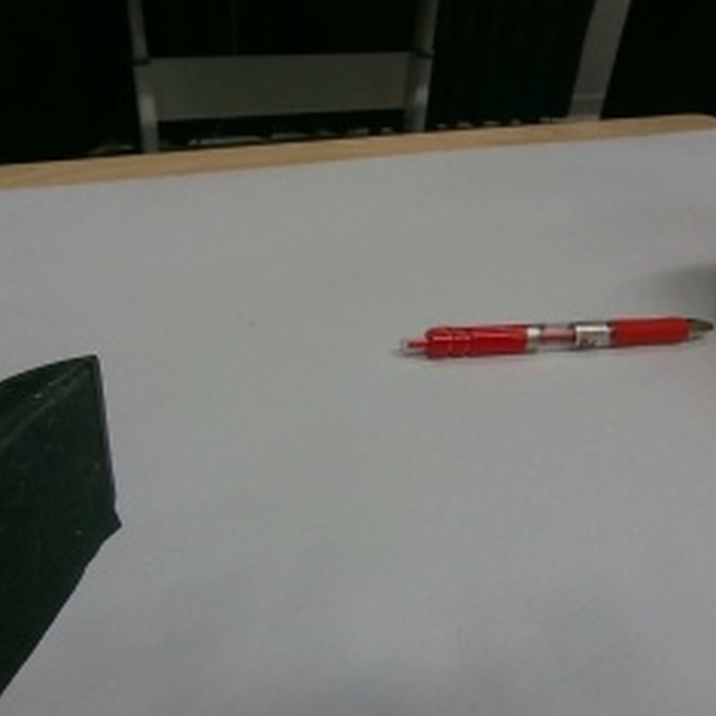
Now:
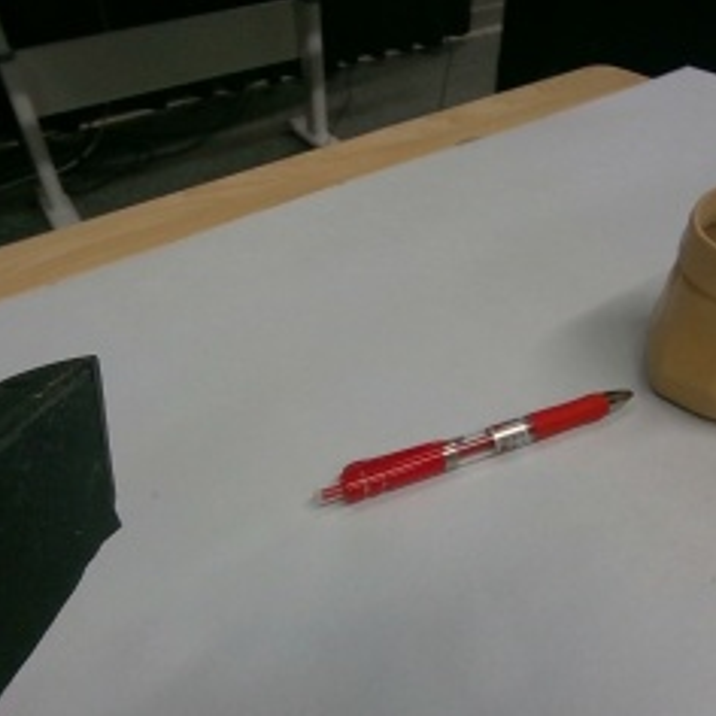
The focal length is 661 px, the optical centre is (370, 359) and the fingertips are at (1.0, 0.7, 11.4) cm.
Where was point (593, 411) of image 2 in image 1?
[673, 332]
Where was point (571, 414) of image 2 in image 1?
[652, 329]
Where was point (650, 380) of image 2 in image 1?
out of view
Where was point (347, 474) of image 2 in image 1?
[433, 332]
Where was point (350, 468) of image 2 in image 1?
[436, 329]
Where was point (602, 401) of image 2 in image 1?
[683, 326]
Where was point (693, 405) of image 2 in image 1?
out of view
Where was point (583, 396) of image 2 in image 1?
[665, 317]
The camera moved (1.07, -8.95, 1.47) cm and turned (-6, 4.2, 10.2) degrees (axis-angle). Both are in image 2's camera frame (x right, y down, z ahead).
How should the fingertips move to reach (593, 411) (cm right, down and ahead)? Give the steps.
In image 1: (673, 332)
Lens distortion: small
Without the rotation = (673, 332) rotated by (6, -4.2, -10.2) degrees = (605, 216)
Parallax in y = 216 - 411 = -195 px
Pixels from centre = 216 - 359 = -143 px
Depth = (focal length * move down - pixels from centre * move ahead) / parallax = (661 * (-8.95) - (-143) * 1.47) / (-195) = (-5915.95 - (-210.21)) / (-195) = -5705.74 / (-195) = 29.3 cm
Right of the camera = (x - centre x) * depth / focal length = (593 - 370) * 29.3 / 661 = 9.9 cm
Down from the camera = (y - centre y) * depth / focal length = (411 - 359) * 29.3 / 661 = 2.3 cm
From the fingertips = (right, down, depth) - fingertips = (9.9, 2.3, 29.3) - (1.0, 0.7, 11.4) = (8.9, 1.6, 17.9) cm
Between the fingers? no
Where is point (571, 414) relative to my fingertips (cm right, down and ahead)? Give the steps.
In image 1: (652, 329)
Lens distortion: small
Without the rotation = (652, 329) rotated by (6, -4.2, -10.2) degrees = (584, 216)
Parallax in y = 216 - 414 = -198 px
Pixels from centre = 216 - 359 = -143 px
Depth = (focal length * move down - pixels from centre * move ahead) / parallax = (661 * (-8.95) - (-143) * 1.47) / (-198) = (-5915.95 - (-210.21)) / (-198) = -5705.74 / (-198) = 28.8 cm
Right of the camera = (x - centre x) * depth / focal length = (571 - 370) * 28.8 / 661 = 8.8 cm
Down from the camera = (y - centre y) * depth / focal length = (414 - 359) * 28.8 / 661 = 2.4 cm
From the fingertips = (right, down, depth) - fingertips = (8.8, 2.4, 28.8) - (1.0, 0.7, 11.4) = (7.8, 1.7, 17.4) cm
Between the fingers? no
